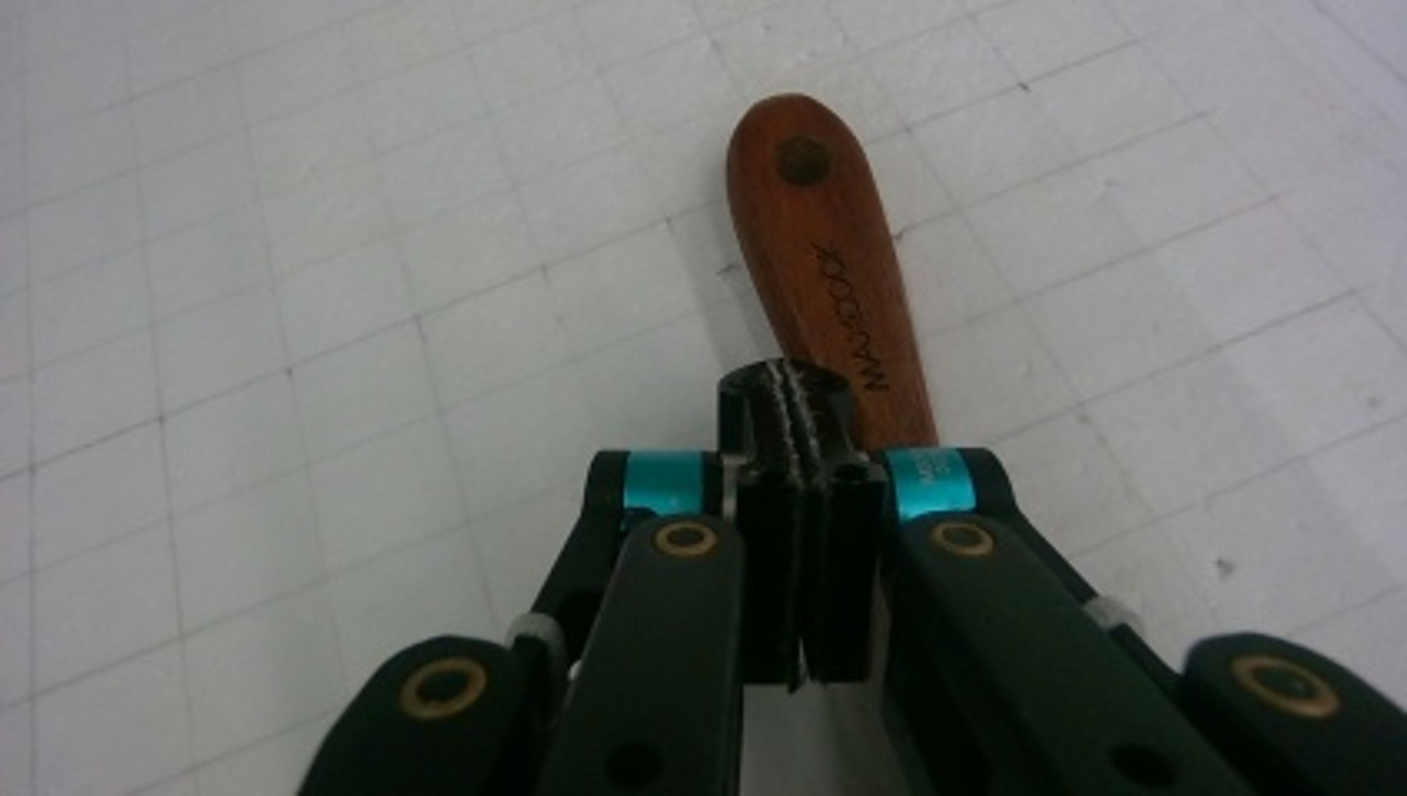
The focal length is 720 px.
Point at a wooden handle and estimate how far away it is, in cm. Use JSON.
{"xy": [804, 197], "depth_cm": 11.4}
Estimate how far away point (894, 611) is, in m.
0.07
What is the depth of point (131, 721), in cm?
10.8
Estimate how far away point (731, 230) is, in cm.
12.7
